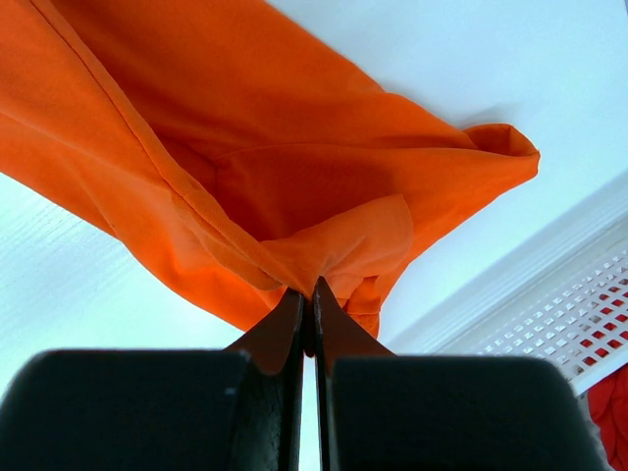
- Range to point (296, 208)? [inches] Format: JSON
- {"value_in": 10.2}
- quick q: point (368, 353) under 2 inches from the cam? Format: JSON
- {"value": false}
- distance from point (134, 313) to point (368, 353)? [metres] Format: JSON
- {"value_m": 0.249}
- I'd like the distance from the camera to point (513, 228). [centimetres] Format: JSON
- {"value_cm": 32.1}
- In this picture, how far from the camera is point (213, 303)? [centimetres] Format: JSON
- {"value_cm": 27.0}
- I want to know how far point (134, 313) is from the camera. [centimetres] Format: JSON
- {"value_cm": 27.9}
